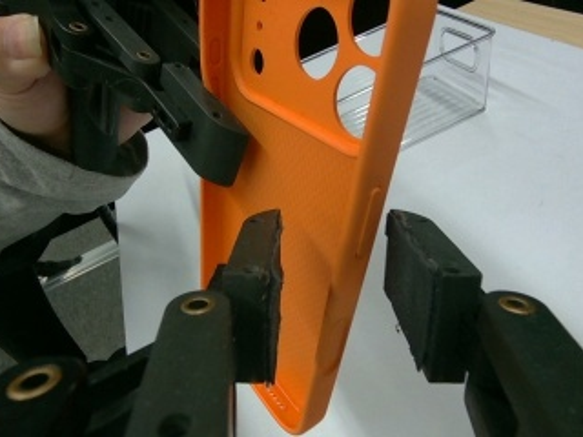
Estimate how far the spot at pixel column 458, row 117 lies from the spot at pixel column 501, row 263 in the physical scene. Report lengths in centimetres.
My estimate is 16.8 centimetres.

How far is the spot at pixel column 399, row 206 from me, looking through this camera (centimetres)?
It's 31.1 centimetres away.

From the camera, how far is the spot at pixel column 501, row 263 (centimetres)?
25.1 centimetres.

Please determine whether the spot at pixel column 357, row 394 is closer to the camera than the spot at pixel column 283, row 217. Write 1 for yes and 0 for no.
0

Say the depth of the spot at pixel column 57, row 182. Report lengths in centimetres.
Estimated at 23.3 centimetres.

